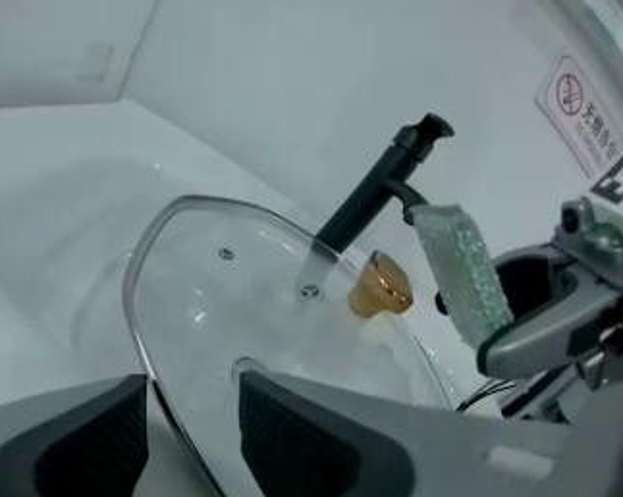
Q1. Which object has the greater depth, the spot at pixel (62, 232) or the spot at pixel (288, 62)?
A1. the spot at pixel (288, 62)

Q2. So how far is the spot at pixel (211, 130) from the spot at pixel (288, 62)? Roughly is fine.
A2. 6 in

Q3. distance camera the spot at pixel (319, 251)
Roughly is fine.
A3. 14 in

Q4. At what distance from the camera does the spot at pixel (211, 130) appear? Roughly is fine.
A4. 16 in

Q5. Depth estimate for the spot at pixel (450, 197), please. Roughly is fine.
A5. 18 in

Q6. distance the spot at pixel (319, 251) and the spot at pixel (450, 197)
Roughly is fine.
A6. 9 in

